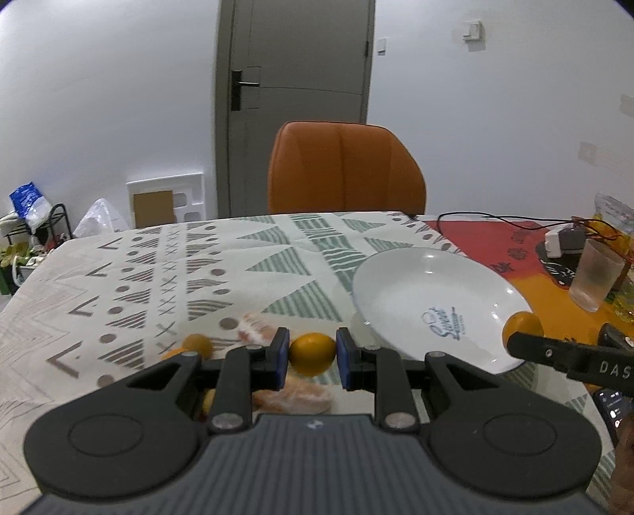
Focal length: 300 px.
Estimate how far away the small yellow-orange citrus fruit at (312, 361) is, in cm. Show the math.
True size ≈ 2.1 cm
Endpoints: (312, 332), (312, 377)
Size in pixels = 377 − 332 = 45 px
Depth = focal length × true size / size in pixels = 300 × 2.1 / 45 = 14.0 cm
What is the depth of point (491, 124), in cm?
80.3
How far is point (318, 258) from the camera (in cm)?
38.9
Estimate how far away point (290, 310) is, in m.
0.295
